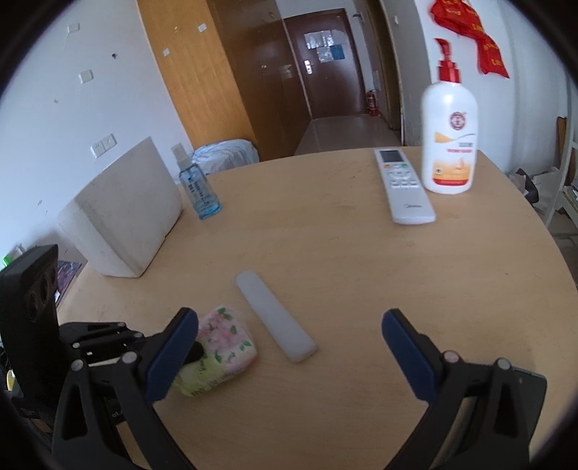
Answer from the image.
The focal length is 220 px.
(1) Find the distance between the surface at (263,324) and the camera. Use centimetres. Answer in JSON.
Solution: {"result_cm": 18.1}
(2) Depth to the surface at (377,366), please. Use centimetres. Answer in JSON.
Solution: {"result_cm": 13.1}
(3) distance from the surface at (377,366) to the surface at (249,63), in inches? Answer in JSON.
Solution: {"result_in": 80.5}
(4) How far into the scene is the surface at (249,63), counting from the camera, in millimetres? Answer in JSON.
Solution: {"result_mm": 1352}
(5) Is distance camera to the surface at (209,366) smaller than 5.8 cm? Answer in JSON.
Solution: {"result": false}
